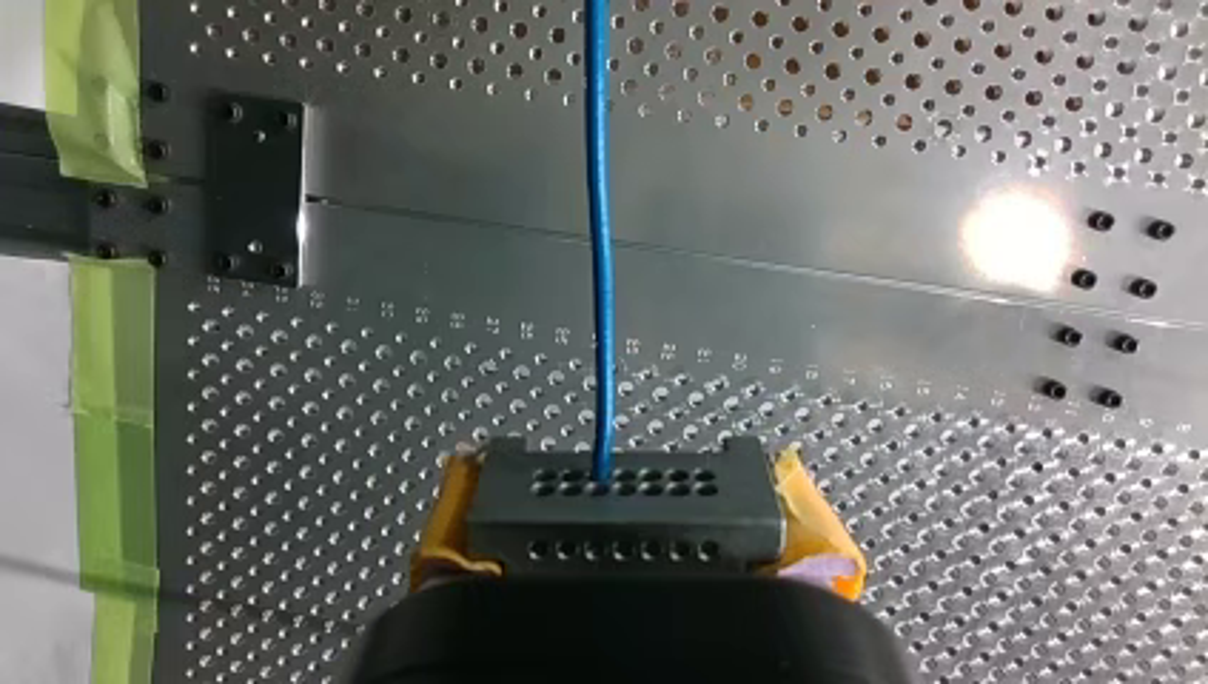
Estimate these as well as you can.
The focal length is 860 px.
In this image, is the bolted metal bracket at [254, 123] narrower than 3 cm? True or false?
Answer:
false
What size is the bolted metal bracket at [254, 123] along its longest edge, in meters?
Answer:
Looks like 0.097 m.
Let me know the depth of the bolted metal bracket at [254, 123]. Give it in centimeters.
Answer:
Looks like 45.7 cm.
